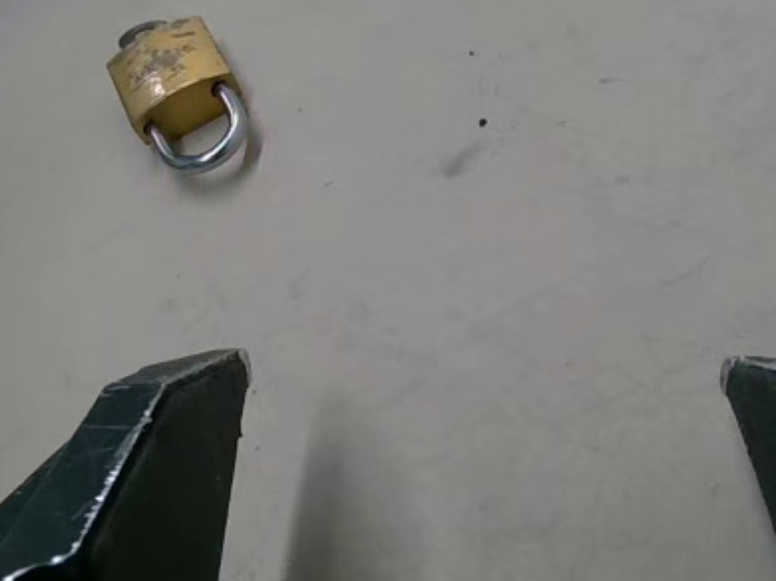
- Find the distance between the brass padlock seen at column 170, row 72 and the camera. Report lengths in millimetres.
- Approx. 159 millimetres
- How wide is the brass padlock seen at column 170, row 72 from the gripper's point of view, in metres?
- Approx. 0.022 metres
